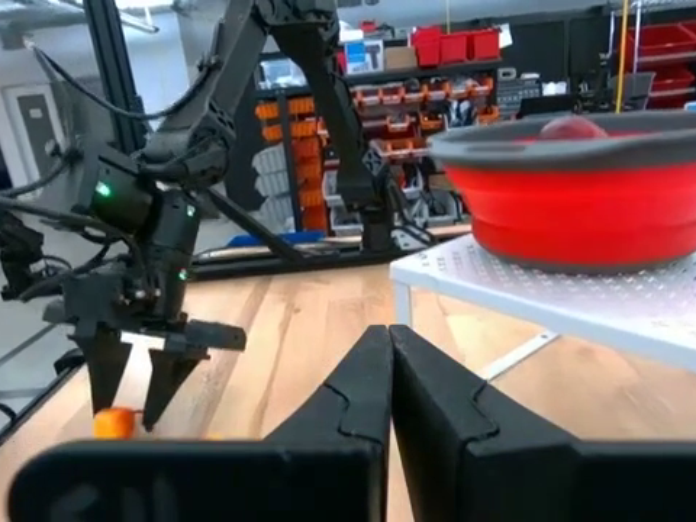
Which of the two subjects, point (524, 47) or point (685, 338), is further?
point (524, 47)

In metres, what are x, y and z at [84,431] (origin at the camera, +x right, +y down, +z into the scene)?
(-0.236, 0.153, 0.412)

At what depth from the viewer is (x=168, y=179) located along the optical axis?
1.339 ft

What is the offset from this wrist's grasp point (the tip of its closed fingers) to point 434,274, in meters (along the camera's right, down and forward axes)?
(0.048, -0.010, 0.199)

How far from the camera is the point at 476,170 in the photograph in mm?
257

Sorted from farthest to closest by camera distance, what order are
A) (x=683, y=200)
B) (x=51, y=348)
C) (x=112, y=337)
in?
(x=51, y=348) > (x=112, y=337) > (x=683, y=200)

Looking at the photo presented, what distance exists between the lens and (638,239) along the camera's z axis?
0.814 ft

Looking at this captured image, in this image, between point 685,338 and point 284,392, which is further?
point 284,392

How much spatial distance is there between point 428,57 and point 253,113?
4.192ft

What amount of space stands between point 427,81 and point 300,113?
0.823 meters

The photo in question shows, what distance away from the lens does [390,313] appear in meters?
0.581

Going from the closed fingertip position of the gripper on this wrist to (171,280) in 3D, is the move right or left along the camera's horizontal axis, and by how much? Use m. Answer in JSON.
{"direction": "left", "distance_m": 0.161}

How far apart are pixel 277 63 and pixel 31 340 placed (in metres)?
2.299

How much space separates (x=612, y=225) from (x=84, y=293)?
37.1 cm

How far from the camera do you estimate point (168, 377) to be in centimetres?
39.8

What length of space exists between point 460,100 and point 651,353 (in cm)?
247.2

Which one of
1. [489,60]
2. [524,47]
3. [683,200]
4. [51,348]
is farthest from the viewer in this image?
[524,47]

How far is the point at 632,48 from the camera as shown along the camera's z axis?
13.955 feet

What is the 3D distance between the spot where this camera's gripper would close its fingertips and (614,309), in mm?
176

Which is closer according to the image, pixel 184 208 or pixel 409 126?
pixel 184 208

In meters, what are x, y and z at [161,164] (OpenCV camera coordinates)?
(-0.162, -0.084, 0.405)

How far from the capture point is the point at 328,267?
2.529 ft

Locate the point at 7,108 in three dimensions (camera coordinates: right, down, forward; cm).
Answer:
(-335.7, -151.0, 455.0)

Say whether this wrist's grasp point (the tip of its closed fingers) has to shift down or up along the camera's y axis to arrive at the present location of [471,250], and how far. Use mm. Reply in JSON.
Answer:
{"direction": "up", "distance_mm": 27}

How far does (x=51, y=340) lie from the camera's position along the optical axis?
280.9cm

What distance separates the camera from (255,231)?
74.7 cm

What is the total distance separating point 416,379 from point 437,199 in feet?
8.555
